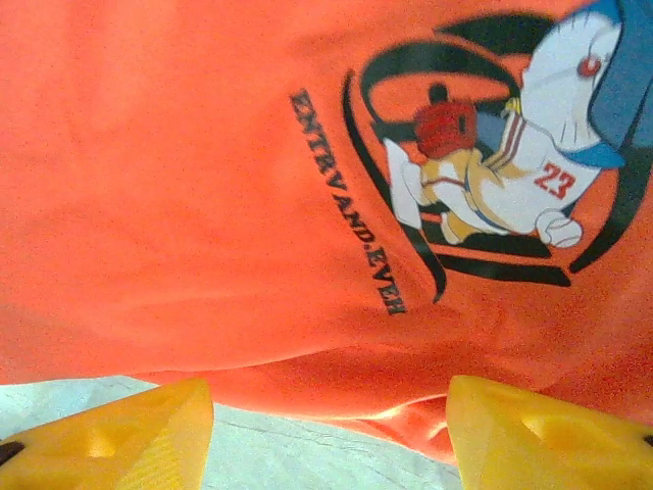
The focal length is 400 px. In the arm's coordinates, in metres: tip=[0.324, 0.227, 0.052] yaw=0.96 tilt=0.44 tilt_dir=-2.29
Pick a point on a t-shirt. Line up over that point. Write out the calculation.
T-shirt: at (235, 209)
Going straight down, the gripper lands at: (381, 311)
Offset right in the image ~ -0.053 m
Offset up in the image ~ 0.027 m
Image right, in the arm's axes = (cos(yaw), sin(yaw)) = (cos(0.96), sin(0.96)) = (0.574, 0.819)
Image up, in the arm's axes = (-sin(yaw), cos(yaw)) = (-0.819, 0.574)
Move = offset right * image right + offset up * image up = -0.053 * (0.574, 0.819) + 0.027 * (-0.819, 0.574) = (-0.053, -0.028) m
Target = tip + move = (0.324, 0.227) + (-0.053, -0.028) = (0.271, 0.199) m
Distance to move = sqrt((-0.053)**2 + (-0.028)**2) = 0.060 m
Lined up before moving (within 0.02 m)? 0.060 >= 0.02, so no
